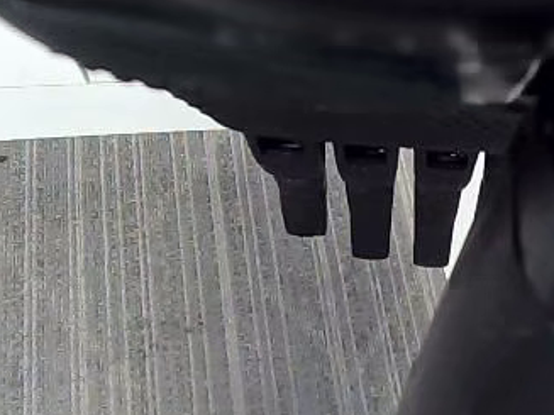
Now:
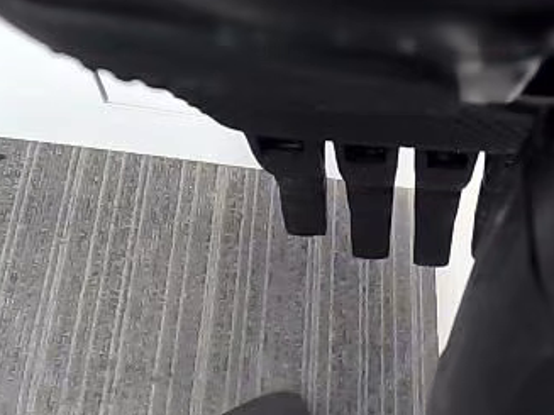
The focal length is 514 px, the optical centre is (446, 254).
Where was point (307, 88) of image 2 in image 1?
on the gripper
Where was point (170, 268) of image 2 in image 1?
[180, 231]
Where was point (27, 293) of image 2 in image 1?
[57, 274]
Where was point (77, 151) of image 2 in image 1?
[71, 141]
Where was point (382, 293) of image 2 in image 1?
hidden
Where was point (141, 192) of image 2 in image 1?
[138, 167]
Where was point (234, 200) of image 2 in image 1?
[225, 160]
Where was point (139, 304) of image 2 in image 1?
[160, 267]
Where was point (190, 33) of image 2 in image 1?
on the gripper
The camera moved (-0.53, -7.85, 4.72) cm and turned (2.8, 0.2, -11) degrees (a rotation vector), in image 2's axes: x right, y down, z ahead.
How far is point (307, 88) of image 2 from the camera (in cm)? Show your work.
Match in image 1: it moves with the camera, so can't triangulate
Depth by eye ≈ 6.2 cm
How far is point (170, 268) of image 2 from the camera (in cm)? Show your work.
Match in image 1: (180, 231)
Lens distortion: small
Without the rotation = (180, 231) rotated by (-2.8, -0.2, 11) degrees = (186, 206)
Parallax in y = 206 - 268 = -62 px
Pixels from centre = 206 - 254 = -48 px
Depth = (focal length × move down - pixels from centre × move ahead) / parallax = (514 × (-7.85) - (-48) × 4.72) / (-62) = (-4034.9 - (-226.56)) / (-62) = -3808.34 / (-62) = 61.4 cm
